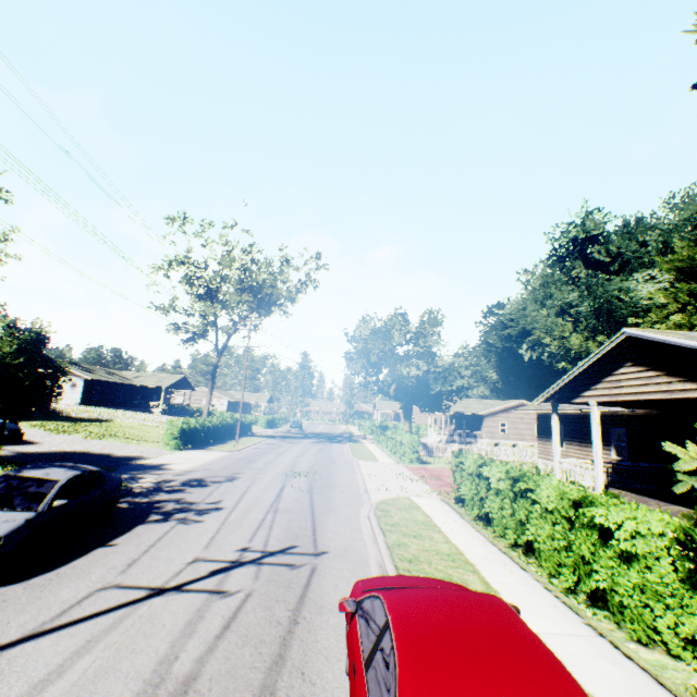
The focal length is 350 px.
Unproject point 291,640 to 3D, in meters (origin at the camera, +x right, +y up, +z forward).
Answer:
(-0.87, -4.46, 5.32)

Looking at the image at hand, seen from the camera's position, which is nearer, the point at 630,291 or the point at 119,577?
the point at 119,577

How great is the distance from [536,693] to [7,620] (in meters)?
7.42

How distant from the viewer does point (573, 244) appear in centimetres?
5897

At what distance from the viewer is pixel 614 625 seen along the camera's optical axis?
6.29m

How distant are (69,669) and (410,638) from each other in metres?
4.69

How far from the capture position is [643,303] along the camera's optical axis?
128ft

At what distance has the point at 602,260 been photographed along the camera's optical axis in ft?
178

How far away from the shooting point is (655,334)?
33.6 ft

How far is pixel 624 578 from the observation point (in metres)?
5.88

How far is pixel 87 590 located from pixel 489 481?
10.8 m

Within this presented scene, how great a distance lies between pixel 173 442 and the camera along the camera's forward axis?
963 inches

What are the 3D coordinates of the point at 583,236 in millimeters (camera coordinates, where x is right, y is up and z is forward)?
(36113, 17177, 53625)

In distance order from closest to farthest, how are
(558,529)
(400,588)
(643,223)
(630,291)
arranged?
1. (400,588)
2. (558,529)
3. (630,291)
4. (643,223)

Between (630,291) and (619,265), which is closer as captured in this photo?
(630,291)

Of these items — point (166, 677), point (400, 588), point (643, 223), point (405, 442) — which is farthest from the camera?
point (643, 223)

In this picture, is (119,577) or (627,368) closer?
(119,577)

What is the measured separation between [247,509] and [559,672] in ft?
36.1

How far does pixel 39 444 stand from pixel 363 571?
22.0 meters

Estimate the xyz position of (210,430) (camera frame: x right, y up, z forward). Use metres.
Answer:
(-12.19, -7.27, 30.83)

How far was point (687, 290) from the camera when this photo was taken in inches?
1484

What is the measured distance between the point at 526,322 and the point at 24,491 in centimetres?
6199

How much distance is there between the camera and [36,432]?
2364cm
